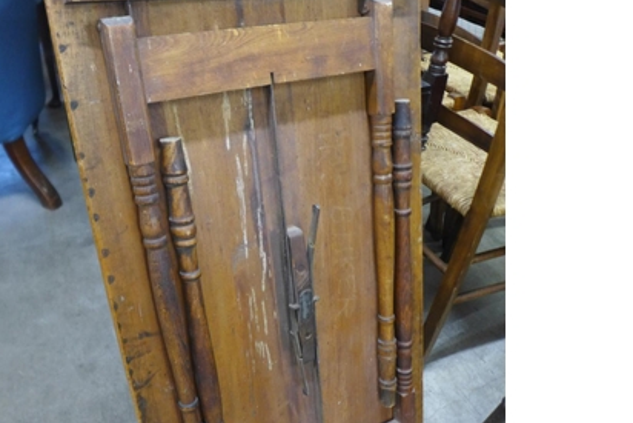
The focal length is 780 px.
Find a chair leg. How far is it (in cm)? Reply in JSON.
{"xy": [466, 240], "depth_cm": 144.1}
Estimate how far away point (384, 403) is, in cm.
127.8
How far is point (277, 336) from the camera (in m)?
1.161
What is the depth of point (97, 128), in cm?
98.2
